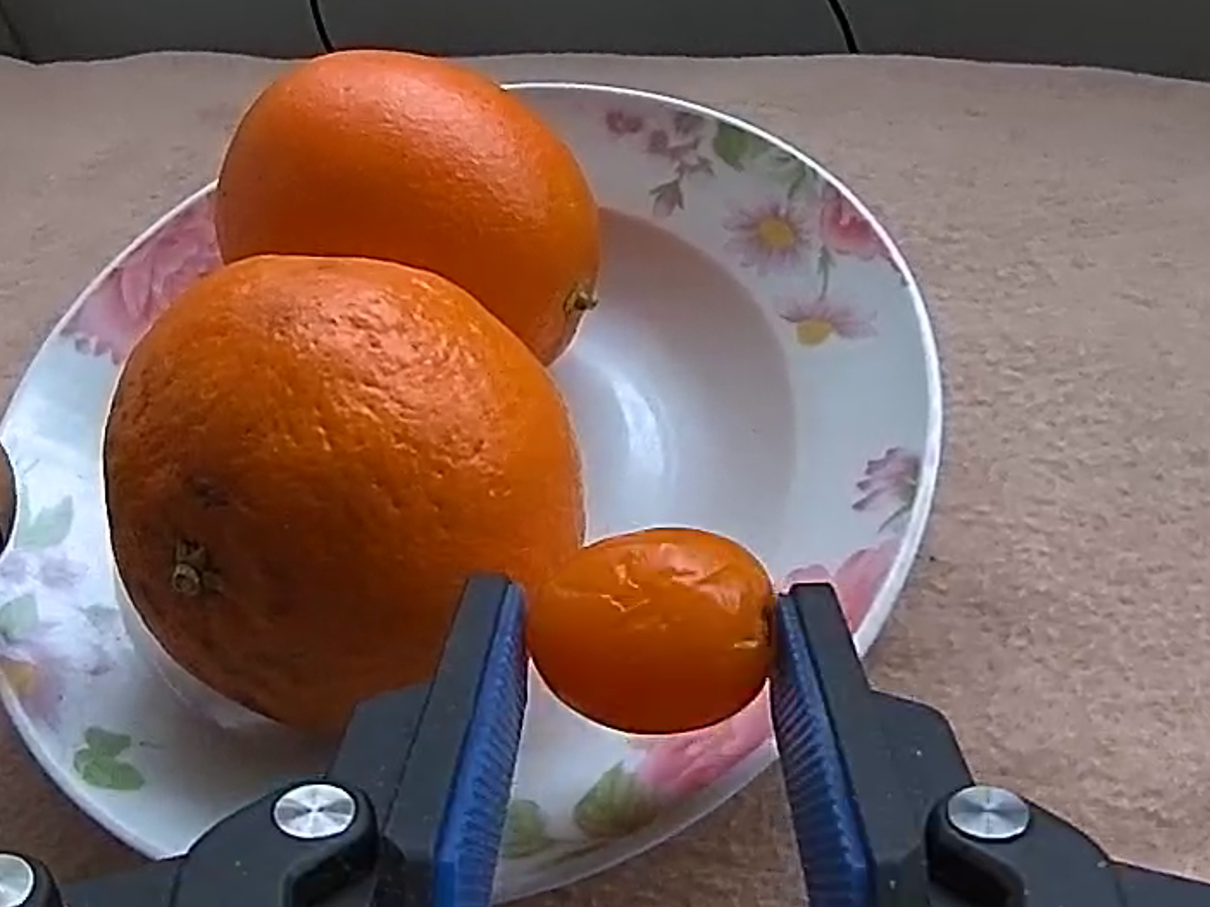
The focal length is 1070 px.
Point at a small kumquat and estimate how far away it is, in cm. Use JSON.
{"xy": [654, 630], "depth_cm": 11.2}
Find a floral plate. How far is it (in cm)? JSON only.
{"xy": [857, 325], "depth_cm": 18.3}
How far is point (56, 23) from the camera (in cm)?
54.9
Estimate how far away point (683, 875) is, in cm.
14.7
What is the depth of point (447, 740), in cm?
8.9
